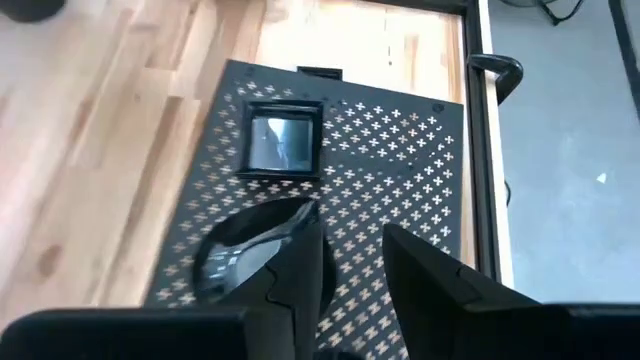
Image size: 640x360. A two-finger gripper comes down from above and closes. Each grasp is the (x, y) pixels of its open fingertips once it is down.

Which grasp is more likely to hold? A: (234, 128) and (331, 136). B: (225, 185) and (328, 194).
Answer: A

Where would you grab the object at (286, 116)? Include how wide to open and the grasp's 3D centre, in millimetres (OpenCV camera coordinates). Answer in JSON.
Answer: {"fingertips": [[228, 141], [335, 147]], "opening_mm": 83, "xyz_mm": [-34, -28, 254]}

